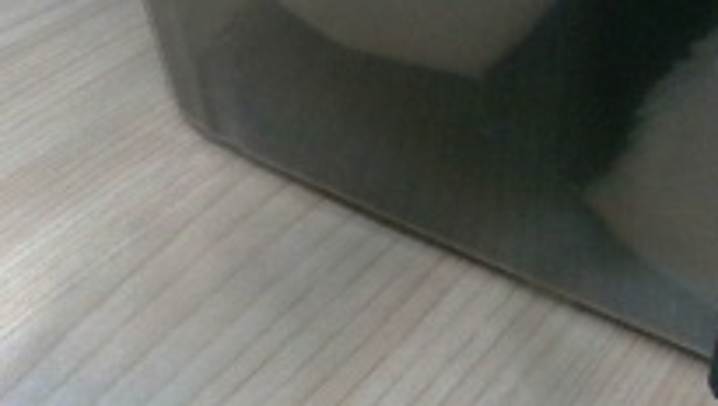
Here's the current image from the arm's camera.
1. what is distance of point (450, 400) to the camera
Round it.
Maybe 16 cm.
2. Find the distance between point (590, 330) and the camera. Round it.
17 cm or so.
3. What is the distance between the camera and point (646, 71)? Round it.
11 cm or so.
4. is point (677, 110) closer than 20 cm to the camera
Yes
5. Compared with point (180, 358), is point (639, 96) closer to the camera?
Yes
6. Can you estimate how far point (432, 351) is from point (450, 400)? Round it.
~1 cm
